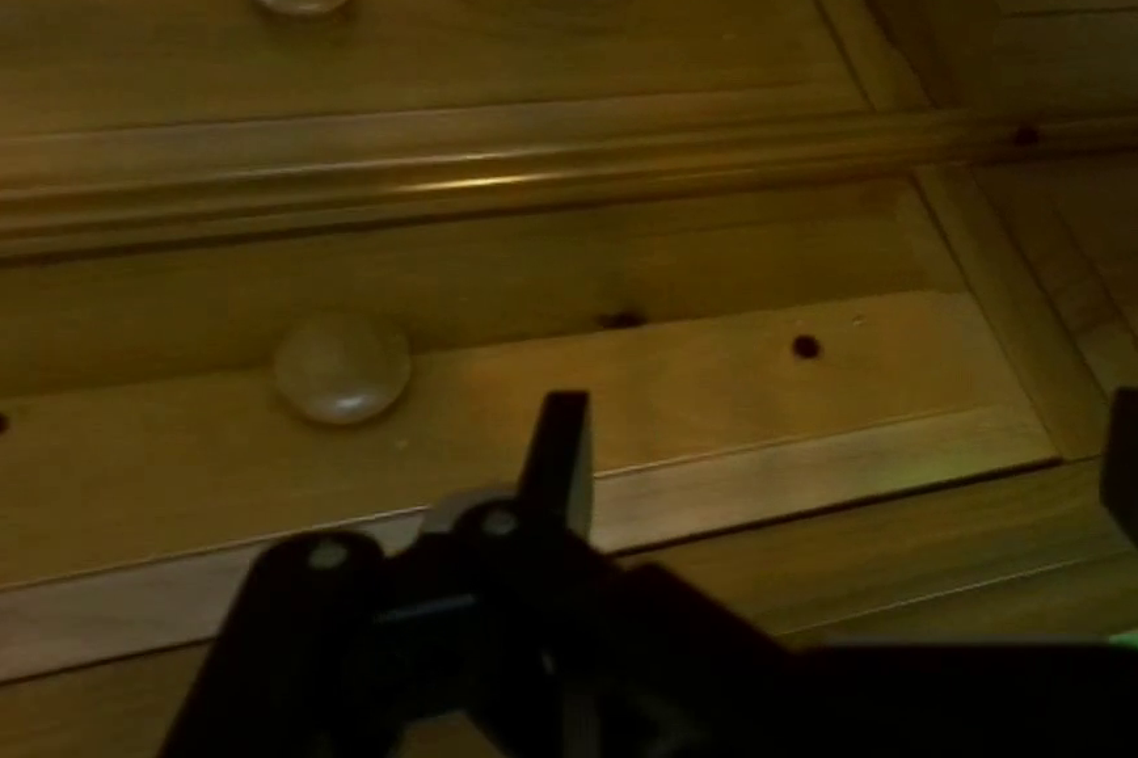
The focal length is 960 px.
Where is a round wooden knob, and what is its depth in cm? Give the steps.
Position in the image: (340, 374)
Endpoints: (273, 370), (412, 370)
Size in the image = 412 - 273 = 139 px
True size ≈ 4.5 cm
Depth = focal length × true size / size in the image = 960 × 4.5 / 139 = 31.1 cm
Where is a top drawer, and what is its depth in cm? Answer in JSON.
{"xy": [682, 378], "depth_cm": 36.5}
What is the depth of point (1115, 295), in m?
0.435
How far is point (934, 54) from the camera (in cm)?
51.7
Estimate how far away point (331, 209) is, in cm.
38.3
